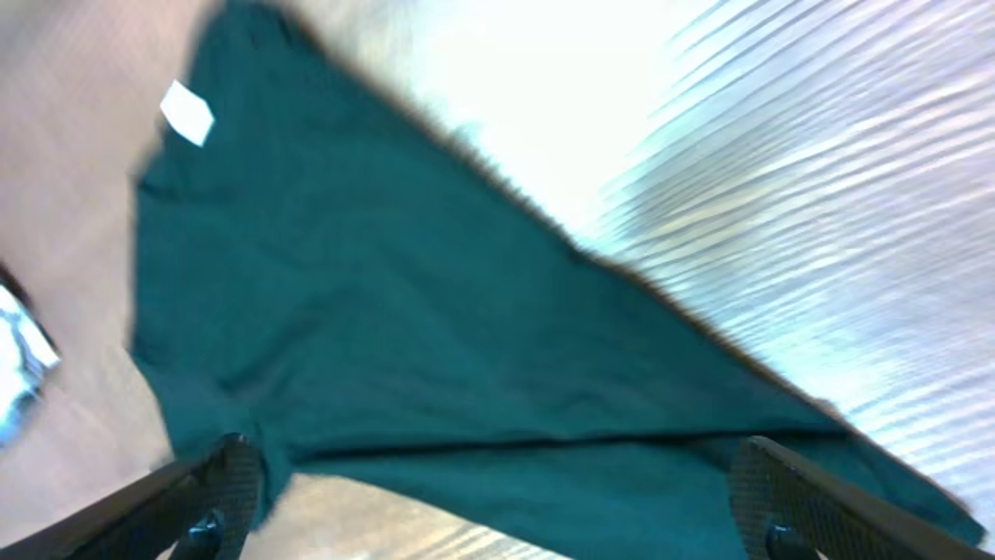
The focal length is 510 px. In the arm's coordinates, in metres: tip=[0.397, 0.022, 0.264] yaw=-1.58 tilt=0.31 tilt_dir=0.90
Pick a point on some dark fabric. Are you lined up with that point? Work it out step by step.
Dark fabric: pixel (378, 327)
Spot straight below the gripper: (591, 239)
Error right in the picture ≈ -0.166 m
Error up in the picture ≈ -0.080 m
Picture right, in the arm's axes = (cos(yaw), sin(yaw)) = (cos(-1.58), sin(-1.58)) = (-0.009, -1.000)
Picture up, in the arm's axes = (-sin(yaw), cos(yaw)) = (1.000, -0.009)
Move = error right × picture right + error up × picture up = -0.166 × (-0.009, -1.000) + (-0.080) × (1.000, -0.009) = (-0.079, 0.167) m
Target = tip + move = (0.397, 0.022) + (-0.079, 0.167) = (0.318, 0.189) m
Distance to move = √((-0.079)² + 0.167²) = 0.185 m
Lined up (within 0.02 m)? 0.185 ≥ 0.02, so no
